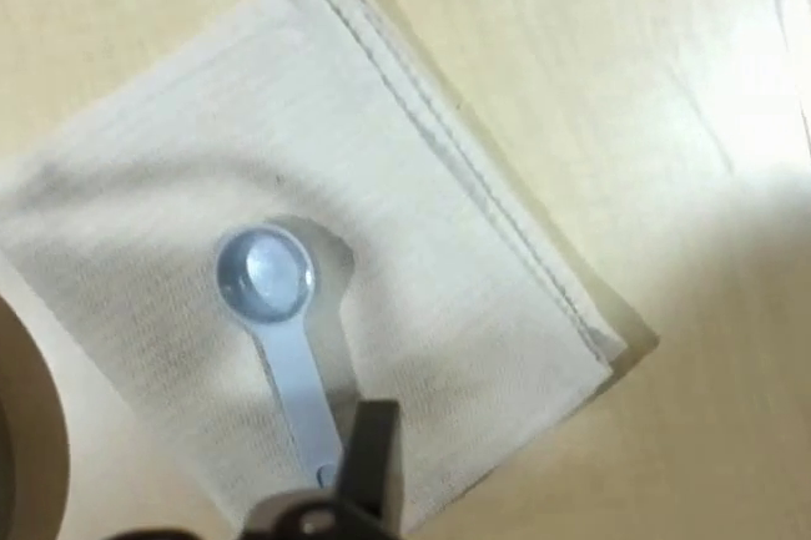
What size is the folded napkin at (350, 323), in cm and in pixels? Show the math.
Physical span: about 21.7 cm
Edge pixels: (153, 69), (474, 483)
Span in the image = sqrt((474 - 153)^2 + (483 - 69)^2) = 524 px
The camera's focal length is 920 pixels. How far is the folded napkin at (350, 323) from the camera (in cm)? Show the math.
Distance from the camera = focal length * physical span / span in the image = 920 * 21.7 / 524 = 38.1 cm
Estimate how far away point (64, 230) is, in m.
0.385
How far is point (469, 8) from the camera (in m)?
0.379
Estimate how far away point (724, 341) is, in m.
0.400
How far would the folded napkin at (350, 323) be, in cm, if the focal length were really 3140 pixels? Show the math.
Distance from the camera = focal length * physical span / span in the image = 3140 * 21.7 / 524 = 130.0 cm
